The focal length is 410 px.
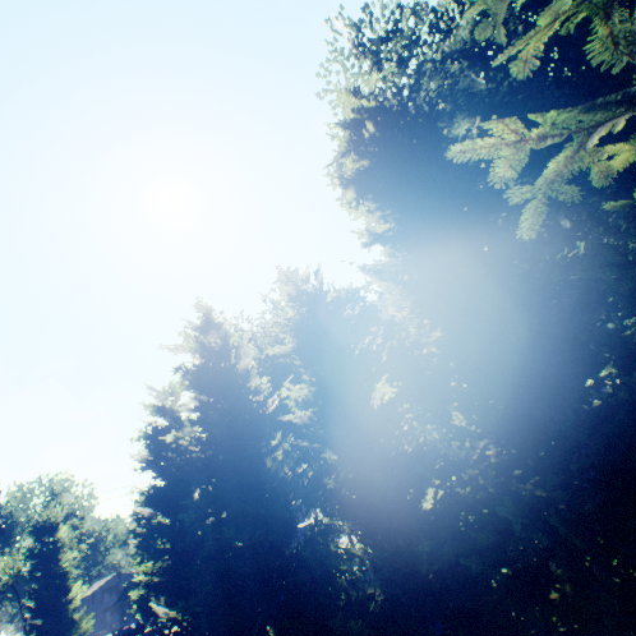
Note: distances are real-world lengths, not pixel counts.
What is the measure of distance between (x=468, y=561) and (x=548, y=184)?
29.5 feet

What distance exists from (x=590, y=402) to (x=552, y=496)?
3260 millimetres

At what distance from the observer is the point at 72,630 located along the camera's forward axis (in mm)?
41229

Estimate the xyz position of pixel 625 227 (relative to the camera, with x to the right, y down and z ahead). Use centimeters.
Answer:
(1179, -352, 1555)

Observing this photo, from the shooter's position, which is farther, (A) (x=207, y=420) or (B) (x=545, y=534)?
(A) (x=207, y=420)

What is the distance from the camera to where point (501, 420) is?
9923 mm

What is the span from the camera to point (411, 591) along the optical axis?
1031cm

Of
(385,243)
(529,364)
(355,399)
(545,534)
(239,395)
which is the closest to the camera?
(545,534)

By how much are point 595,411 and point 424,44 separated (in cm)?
1797

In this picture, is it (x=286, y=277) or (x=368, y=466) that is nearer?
(x=368, y=466)

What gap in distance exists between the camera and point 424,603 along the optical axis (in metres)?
10.9

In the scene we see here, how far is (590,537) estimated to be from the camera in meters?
8.36

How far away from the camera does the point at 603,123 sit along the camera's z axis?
3771mm

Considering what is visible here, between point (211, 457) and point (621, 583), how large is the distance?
12.2 m

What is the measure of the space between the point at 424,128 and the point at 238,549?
47.4 ft

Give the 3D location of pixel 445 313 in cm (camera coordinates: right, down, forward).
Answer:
(298, -15, 968)

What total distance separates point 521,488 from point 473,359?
2.72 meters

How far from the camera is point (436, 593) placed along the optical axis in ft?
33.2

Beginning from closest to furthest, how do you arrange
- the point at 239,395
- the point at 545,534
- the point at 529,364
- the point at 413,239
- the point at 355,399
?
the point at 545,534 < the point at 529,364 < the point at 413,239 < the point at 355,399 < the point at 239,395

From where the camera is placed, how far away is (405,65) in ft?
63.1

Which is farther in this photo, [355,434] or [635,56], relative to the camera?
[355,434]

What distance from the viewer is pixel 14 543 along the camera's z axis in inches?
3060

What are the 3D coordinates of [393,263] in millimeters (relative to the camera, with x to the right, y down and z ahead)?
(2009, -1490, 10817)
